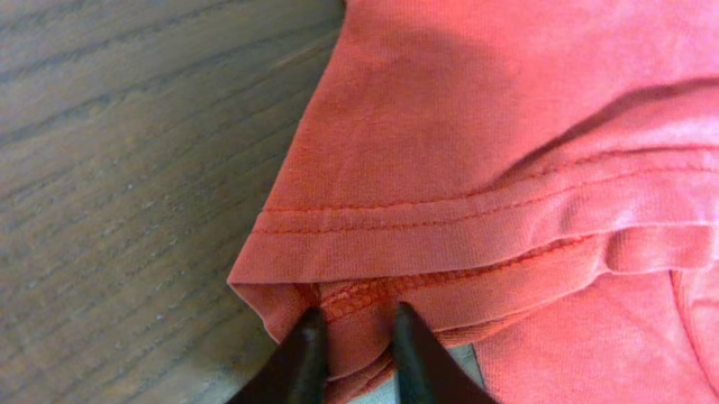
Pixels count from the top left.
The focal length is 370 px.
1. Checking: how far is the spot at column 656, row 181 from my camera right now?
3.5 in
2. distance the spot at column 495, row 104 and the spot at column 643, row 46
1.7 in
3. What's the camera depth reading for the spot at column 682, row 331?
3.8 in
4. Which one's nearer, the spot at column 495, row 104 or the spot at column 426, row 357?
the spot at column 426, row 357
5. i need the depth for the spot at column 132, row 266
3.8 in
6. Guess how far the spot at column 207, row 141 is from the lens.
3.8 in
